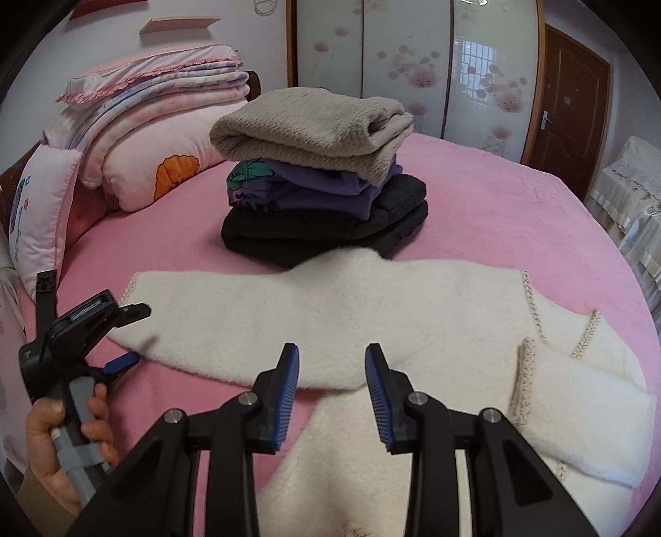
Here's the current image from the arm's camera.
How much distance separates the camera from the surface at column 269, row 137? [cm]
Estimated at 27 cm.
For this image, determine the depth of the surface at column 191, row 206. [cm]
Estimated at 53 cm.
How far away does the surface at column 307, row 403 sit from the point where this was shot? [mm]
It's roughly 225 mm from the lens.
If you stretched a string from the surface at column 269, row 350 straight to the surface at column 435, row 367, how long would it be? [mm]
It's about 174 mm.
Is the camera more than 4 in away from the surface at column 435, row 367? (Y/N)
Y.
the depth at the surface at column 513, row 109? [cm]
I'd estimate 119 cm.
